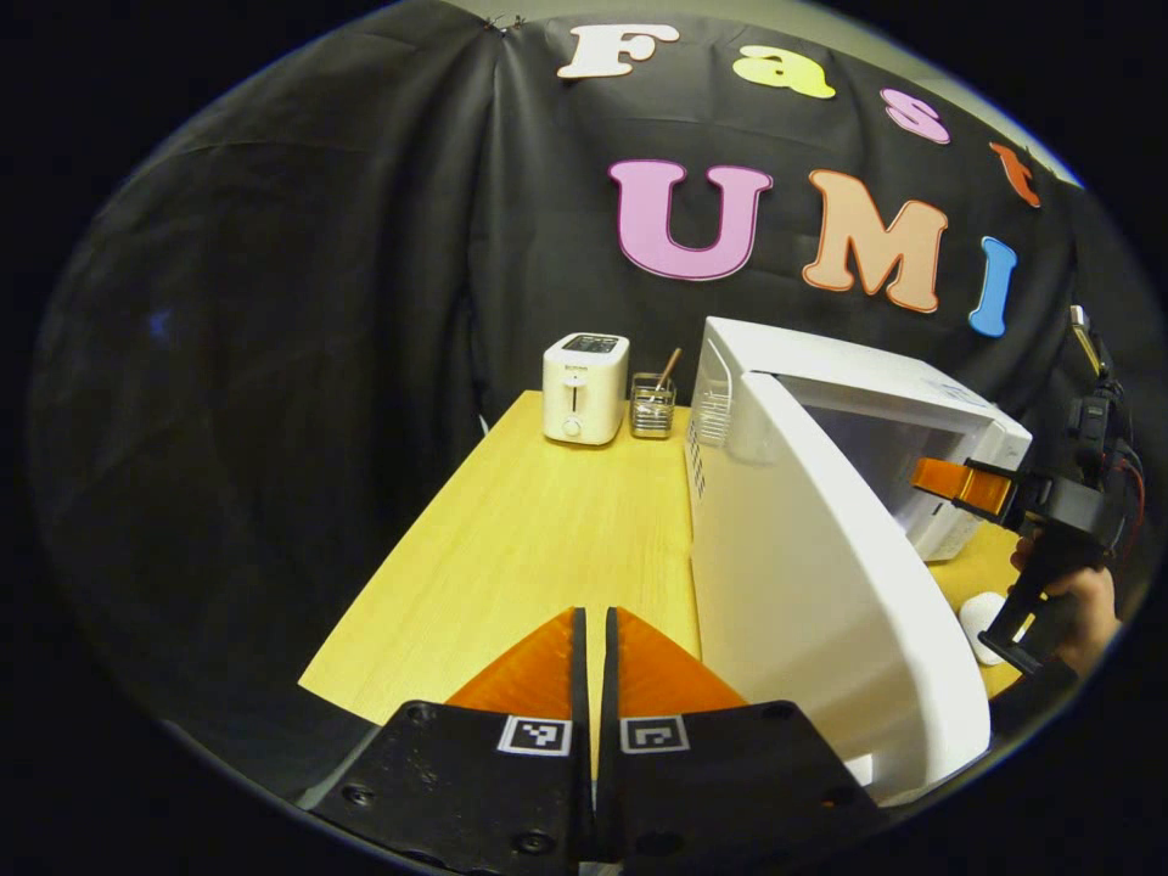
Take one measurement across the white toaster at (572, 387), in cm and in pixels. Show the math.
Real size ≈ 13.0 cm
Endpoints: (542, 384), (624, 393)
Apparent size = √((624 − 542)² + (393 − 384)²) = 82 px
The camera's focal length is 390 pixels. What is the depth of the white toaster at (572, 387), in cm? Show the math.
Distance from the camera = focal length × real size ÷ apparent size = 390 × 13.0 ÷ 82 = 61.8 cm
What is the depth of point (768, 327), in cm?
49.4
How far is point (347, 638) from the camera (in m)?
0.269
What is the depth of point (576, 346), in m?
0.633
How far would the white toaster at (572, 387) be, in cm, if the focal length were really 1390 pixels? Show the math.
Distance from the camera = focal length × real size ÷ apparent size = 1390 × 13.0 ÷ 82 = 220.4 cm
